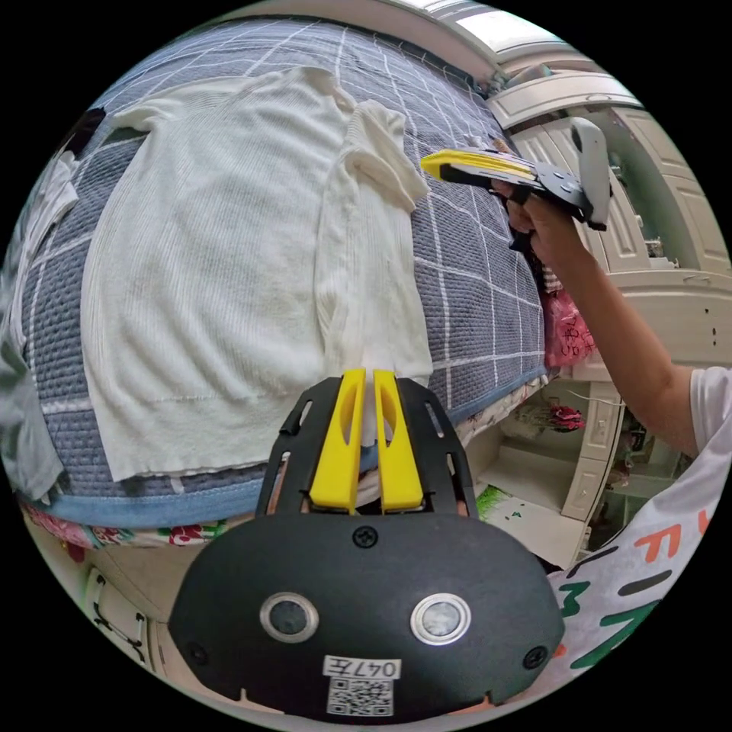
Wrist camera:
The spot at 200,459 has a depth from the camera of 127 mm.
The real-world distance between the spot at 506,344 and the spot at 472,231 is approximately 258 mm.
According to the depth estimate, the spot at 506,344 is 431 mm from the camera.
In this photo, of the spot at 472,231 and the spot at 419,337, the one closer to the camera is the spot at 419,337.
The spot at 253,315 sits 150 mm from the camera.
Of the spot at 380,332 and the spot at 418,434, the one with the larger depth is the spot at 380,332.
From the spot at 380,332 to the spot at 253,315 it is 116 mm.
